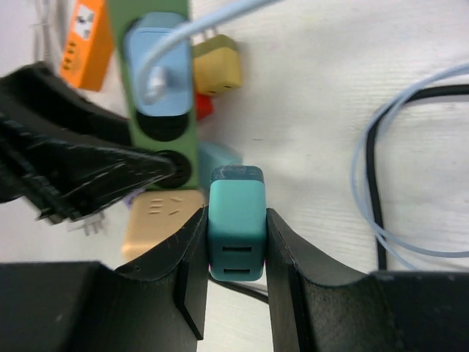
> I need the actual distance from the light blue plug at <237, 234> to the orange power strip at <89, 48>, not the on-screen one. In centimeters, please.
34 centimeters.
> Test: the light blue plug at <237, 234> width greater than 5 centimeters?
No.
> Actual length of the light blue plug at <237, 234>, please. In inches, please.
2 inches.
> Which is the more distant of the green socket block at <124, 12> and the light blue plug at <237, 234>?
The green socket block.
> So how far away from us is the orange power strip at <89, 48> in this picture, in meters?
0.34 meters.
